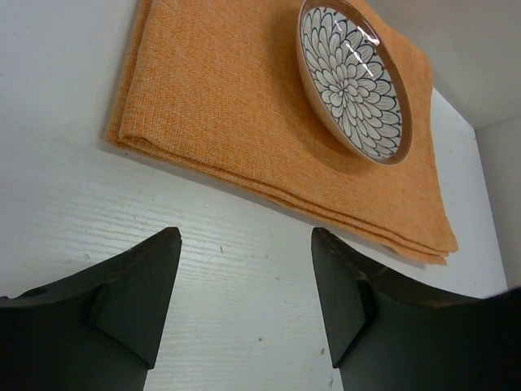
Assuming the gripper stays put, which way should the cloth seen at (212, 102) be moved to align with it? Answer left or right.
right
To bring the bowl seen at (352, 81) to the cloth seen at (212, 102), is the motion to the right or to the left in the image?
left
Which is true of the bowl seen at (352, 81) compared with the cloth seen at (212, 102): it is farther from the camera, or it is closer to the camera?
farther
